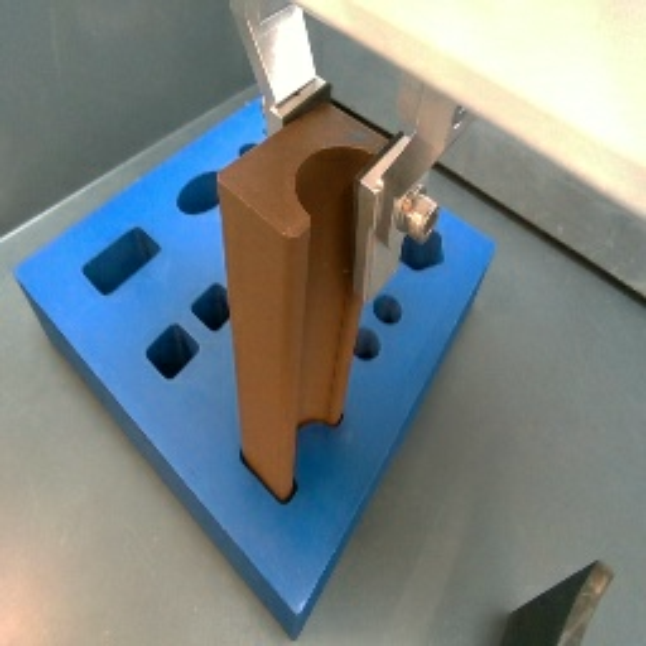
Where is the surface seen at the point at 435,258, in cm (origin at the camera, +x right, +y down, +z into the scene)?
(8.8, -3.6, 29.1)

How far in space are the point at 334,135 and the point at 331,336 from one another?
6.6 centimetres

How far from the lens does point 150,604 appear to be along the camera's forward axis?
20.2 cm

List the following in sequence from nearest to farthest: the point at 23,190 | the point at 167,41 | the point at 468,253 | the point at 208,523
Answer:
1. the point at 208,523
2. the point at 468,253
3. the point at 23,190
4. the point at 167,41

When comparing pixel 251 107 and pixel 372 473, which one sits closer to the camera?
pixel 372 473

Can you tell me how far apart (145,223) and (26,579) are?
0.168 meters

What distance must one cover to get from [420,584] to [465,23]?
211mm

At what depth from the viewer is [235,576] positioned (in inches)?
8.32

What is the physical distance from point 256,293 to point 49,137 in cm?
31.1

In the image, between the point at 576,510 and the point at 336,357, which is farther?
the point at 576,510

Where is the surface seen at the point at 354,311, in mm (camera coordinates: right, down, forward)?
(16, -3, 158)

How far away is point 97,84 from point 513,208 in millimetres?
389

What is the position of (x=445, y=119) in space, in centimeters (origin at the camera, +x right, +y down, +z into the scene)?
(3.2, -3.7, 9.6)

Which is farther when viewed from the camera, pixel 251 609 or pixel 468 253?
pixel 468 253

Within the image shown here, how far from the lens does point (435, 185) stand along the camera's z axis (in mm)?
397

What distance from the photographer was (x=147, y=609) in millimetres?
200

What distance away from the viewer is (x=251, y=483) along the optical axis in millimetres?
187

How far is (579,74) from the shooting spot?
0.060 metres

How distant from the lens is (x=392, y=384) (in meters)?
0.219

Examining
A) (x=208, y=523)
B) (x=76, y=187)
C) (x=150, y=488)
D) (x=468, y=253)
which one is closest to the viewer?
(x=208, y=523)

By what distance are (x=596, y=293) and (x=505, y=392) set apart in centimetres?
13.2

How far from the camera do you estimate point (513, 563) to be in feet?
0.736

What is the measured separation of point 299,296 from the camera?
11.5 centimetres
